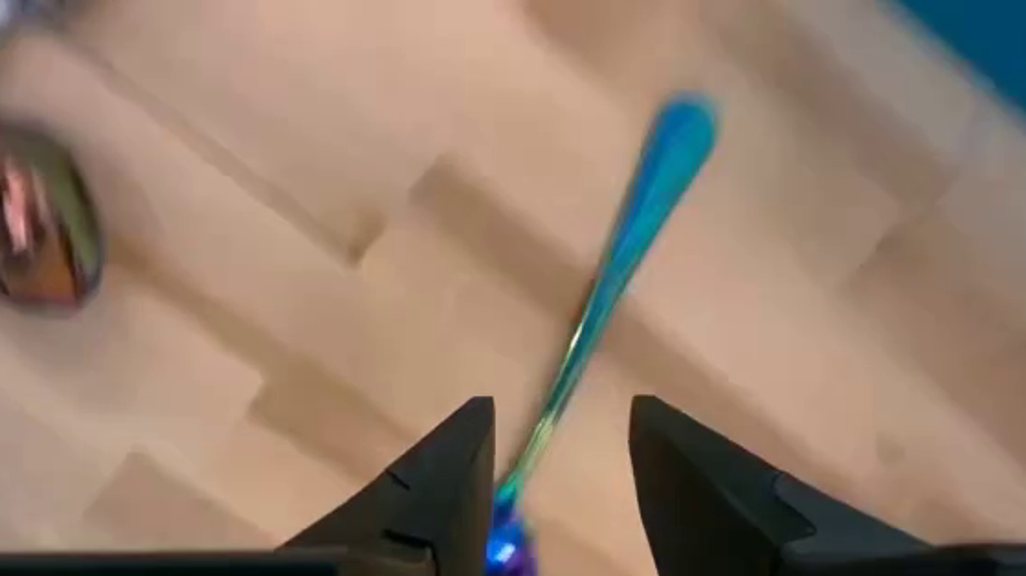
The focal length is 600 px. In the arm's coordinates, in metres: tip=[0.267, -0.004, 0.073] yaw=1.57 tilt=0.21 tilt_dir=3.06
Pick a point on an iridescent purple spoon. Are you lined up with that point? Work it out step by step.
Iridescent purple spoon: at (680, 140)
Going straight down, the gripper lands at: (550, 346)
Gap right in the picture: about 0.040 m
Gap up in the picture: about 0.064 m
Picture right, in the arm's axes = (cos(yaw), sin(yaw)) = (cos(1.57), sin(1.57)) = (0.001, 1.000)
Picture up, in the arm's axes = (-sin(yaw), cos(yaw)) = (-1.000, 0.001)
Move = gap right * picture right + gap up * picture up = 0.040 * (0.001, 1.000) + 0.064 * (-1.000, 0.001) = (-0.064, 0.040) m
Target = tip + move = (0.267, -0.004) + (-0.064, 0.040) = (0.203, 0.036) m
Length of the move = sqrt((-0.064)^2 + 0.040^2) = 0.075 m
Lined up (within 0.02 m)? 0.075 >= 0.02, so no
